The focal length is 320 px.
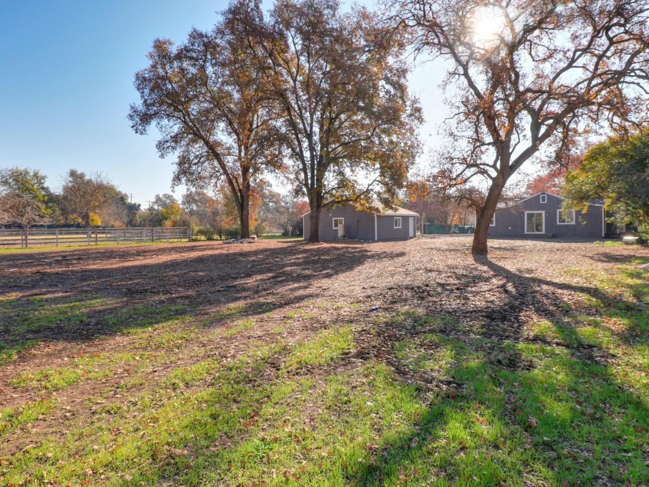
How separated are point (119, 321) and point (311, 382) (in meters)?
4.74

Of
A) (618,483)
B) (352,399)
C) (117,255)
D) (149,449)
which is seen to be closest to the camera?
(618,483)

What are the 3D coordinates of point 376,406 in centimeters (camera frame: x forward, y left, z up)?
(342, -56, -173)

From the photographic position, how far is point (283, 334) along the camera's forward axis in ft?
18.4

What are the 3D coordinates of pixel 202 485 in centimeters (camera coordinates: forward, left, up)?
(249, 94, -186)

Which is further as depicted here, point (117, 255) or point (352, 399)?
point (117, 255)

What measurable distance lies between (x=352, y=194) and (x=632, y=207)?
15.0 metres

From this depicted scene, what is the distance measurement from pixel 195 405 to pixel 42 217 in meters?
57.1

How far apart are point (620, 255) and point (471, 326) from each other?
12757 mm

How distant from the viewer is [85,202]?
42.2 meters

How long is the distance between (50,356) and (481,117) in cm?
1616

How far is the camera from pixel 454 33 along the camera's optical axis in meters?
14.3

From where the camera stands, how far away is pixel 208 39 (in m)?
21.6

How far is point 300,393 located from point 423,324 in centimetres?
302

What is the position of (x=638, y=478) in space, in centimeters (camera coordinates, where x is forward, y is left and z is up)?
(247, -241, -180)

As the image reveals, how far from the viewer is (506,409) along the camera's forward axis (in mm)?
3337

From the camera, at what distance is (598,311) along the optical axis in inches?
249

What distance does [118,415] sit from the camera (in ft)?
11.3

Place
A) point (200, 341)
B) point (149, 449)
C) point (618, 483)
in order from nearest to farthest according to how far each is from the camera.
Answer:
point (618, 483) → point (149, 449) → point (200, 341)

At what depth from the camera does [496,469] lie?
2.56m

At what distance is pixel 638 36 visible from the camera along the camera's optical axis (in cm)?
1189

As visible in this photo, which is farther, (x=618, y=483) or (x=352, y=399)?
(x=352, y=399)

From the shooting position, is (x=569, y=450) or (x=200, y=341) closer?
(x=569, y=450)
